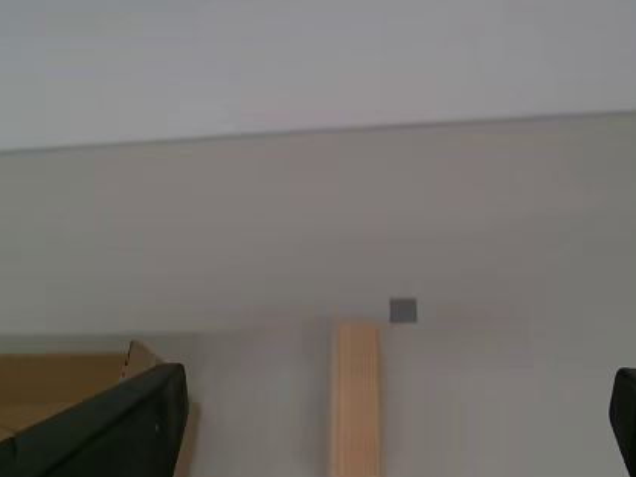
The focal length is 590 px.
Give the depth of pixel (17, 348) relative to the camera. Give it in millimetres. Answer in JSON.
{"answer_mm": 561}

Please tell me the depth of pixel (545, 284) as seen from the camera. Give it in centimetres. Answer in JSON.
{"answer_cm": 52.5}

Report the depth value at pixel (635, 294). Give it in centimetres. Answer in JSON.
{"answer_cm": 50.6}

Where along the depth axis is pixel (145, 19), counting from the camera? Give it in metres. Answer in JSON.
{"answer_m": 0.571}

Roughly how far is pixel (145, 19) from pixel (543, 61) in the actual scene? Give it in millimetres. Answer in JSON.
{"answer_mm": 382}

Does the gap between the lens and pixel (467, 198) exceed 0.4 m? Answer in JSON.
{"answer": true}

